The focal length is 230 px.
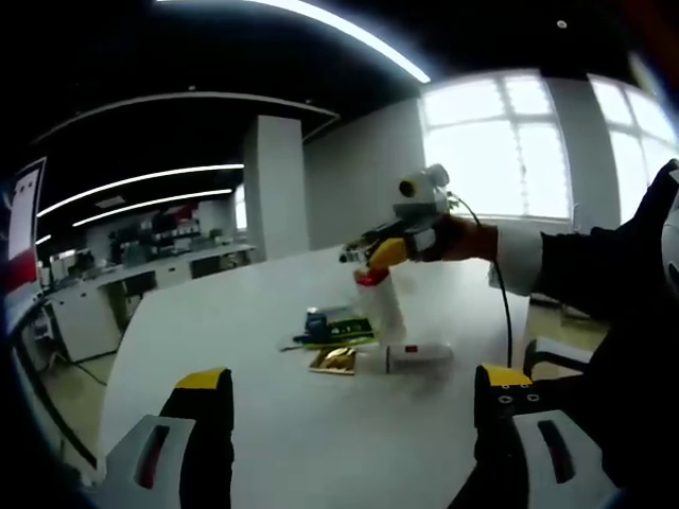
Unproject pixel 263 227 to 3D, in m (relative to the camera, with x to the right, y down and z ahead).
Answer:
(-1.127, -0.521, 2.737)

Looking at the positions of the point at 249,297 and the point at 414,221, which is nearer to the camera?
the point at 414,221

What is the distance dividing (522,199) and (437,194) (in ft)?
7.676

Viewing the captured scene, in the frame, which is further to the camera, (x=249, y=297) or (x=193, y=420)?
(x=249, y=297)

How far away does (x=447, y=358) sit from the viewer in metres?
0.247

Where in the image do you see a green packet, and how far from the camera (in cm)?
(338,325), 39.7 cm

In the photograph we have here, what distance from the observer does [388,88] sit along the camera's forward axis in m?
2.411

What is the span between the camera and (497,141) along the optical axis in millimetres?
1788

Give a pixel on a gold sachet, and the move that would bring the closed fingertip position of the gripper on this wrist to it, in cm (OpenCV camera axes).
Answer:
[336, 361], offset (-1.7, 8.0, 17.2)

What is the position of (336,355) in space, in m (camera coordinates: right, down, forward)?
(-0.020, 0.127, 0.308)

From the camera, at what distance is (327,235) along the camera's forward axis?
3.921 meters

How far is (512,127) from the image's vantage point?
1595 millimetres

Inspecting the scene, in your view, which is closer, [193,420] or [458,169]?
[193,420]

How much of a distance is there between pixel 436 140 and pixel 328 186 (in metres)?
1.988

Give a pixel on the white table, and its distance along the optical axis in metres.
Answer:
(265, 423), 0.185 metres

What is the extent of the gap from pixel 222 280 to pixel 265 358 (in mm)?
656

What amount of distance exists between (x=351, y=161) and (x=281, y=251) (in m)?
1.727

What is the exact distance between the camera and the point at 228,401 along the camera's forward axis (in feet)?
0.263

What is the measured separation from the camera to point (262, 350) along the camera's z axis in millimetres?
332

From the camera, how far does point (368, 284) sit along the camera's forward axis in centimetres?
26.4

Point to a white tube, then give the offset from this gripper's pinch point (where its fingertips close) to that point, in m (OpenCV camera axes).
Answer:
(416, 356), offset (0.082, 0.057, 0.125)
